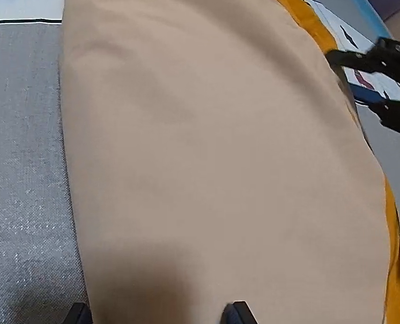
Question: Range to the spot at (278,199) in cm?
Answer: about 16.4 centimetres

Question: How far back from the lens is the spot at (286,121) in cm?
Answer: about 19.2 centimetres

Question: Estimate depth: the spot at (46,19). Give it in cm.
Answer: about 20.2 centimetres

Question: If you measured from the camera, would the spot at (33,255) or the spot at (300,131) be closer?
Answer: the spot at (33,255)

